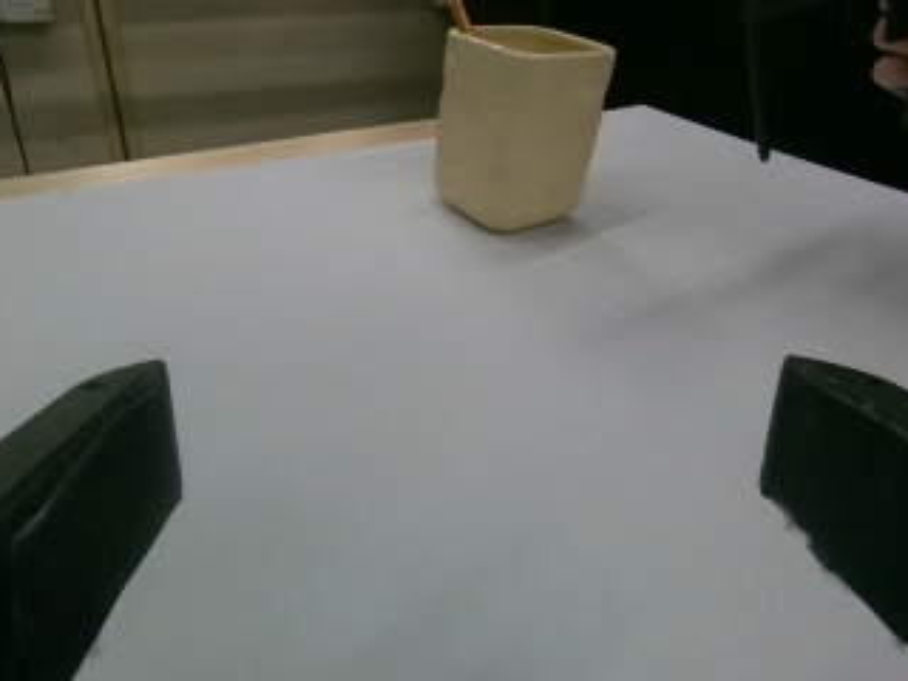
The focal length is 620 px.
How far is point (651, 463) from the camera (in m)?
0.243
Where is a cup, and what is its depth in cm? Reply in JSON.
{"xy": [526, 75], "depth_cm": 33.7}
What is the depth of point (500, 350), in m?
0.297
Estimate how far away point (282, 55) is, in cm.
154.1
